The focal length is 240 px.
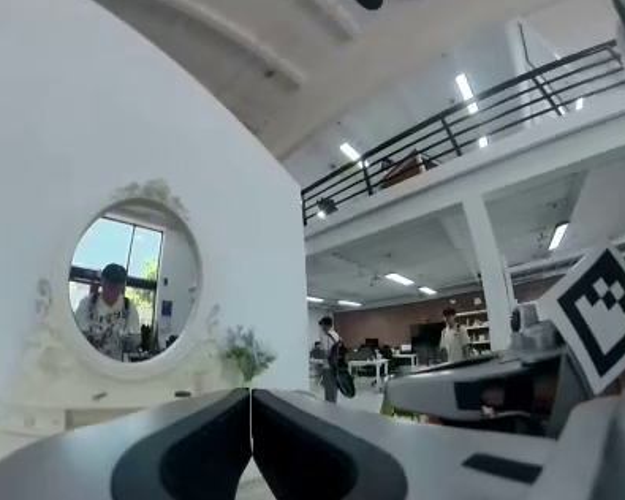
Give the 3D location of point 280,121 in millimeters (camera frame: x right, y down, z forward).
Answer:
(-627, -3016, 5287)

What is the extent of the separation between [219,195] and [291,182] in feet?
2.181

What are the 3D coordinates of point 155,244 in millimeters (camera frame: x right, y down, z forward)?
(-562, -31, 749)

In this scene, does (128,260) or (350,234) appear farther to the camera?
(350,234)

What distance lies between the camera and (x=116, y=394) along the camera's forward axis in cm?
47.4

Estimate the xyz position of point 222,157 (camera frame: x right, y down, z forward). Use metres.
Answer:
(-0.439, -0.483, 1.129)

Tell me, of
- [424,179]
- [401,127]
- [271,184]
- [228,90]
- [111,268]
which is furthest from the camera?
[401,127]

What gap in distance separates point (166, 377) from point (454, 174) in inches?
132.18

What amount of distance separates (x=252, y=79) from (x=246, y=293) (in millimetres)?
5321

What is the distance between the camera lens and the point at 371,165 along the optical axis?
12.554 feet

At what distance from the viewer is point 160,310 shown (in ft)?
2.277

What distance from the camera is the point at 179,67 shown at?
3.554 ft

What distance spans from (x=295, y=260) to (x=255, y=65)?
4930mm

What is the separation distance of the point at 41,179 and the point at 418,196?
11.390 feet

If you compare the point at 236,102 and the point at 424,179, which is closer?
the point at 424,179

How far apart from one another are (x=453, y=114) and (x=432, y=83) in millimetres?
1768

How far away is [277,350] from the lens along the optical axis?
107.1 cm

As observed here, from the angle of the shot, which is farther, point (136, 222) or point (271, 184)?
point (271, 184)

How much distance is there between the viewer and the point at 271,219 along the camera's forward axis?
1299 millimetres

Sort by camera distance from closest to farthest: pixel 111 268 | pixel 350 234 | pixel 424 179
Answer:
pixel 111 268 < pixel 424 179 < pixel 350 234

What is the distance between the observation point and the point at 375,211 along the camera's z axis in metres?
3.419

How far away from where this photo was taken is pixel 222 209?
3.367 ft

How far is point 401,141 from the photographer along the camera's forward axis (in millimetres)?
3840
